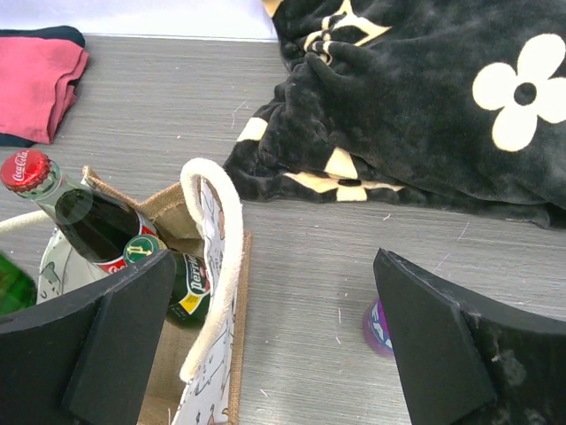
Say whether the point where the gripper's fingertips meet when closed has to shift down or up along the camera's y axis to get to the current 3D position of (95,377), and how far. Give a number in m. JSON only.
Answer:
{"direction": "down", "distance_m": 0.023}

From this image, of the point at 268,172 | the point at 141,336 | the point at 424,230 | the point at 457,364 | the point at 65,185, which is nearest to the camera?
the point at 457,364

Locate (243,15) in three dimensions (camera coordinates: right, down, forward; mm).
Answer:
(-58, -335, 576)

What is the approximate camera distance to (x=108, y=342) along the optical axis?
9.4 cm

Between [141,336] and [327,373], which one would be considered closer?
[141,336]

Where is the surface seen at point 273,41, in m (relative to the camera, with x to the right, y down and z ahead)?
(-0.008, -0.298, 0.588)

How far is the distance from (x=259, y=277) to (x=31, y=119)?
0.413 m

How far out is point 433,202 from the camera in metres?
0.427

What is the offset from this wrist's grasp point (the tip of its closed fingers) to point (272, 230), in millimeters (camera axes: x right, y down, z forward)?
(-5, 0, 289)

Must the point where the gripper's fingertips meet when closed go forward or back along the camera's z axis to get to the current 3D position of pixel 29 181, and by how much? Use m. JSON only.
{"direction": "forward", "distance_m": 0.048}

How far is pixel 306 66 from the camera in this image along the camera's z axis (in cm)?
45.0

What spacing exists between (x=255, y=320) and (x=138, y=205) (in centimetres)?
18.6

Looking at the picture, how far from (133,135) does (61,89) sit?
5.39 inches

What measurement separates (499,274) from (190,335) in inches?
14.08

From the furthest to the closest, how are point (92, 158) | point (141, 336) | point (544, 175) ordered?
point (92, 158), point (544, 175), point (141, 336)

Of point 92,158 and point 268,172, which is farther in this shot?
point 92,158

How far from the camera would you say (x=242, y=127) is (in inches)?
20.20

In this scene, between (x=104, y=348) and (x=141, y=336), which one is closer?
(x=104, y=348)

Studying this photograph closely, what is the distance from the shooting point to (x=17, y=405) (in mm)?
65

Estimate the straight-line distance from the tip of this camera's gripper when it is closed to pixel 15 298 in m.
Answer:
0.146

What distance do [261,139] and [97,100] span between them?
0.294 m

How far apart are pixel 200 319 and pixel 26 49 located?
1.769 feet

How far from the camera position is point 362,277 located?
0.405 meters

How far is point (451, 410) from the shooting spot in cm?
8.5

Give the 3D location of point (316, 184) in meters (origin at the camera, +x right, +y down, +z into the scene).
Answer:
(0.049, -0.041, 0.448)

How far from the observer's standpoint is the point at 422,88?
342mm

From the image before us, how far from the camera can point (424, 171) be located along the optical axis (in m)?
0.383
